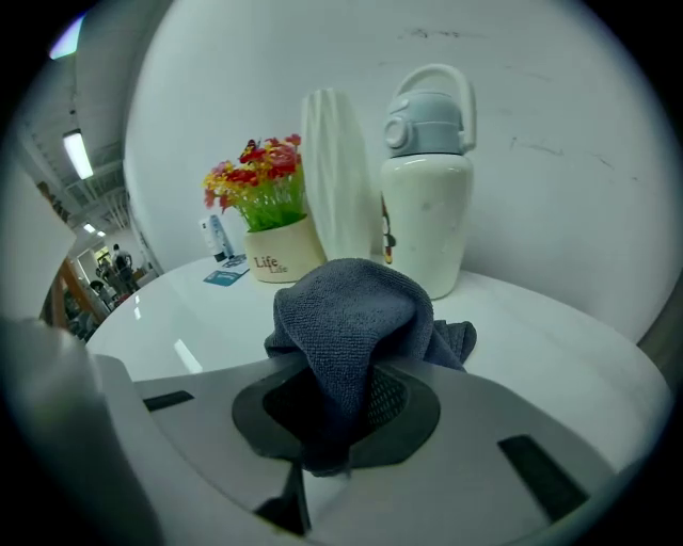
the spot at (399, 279) depth value (centimetres) = 9.9
the spot at (269, 380) distance to camera (centimetres) = 5.7
farther of the spot at (237, 226) and the spot at (336, 302) = spot at (237, 226)
the spot at (336, 360) depth value (centimetres) = 7.1
farther one between the spot at (260, 217) and the spot at (407, 308) = spot at (260, 217)
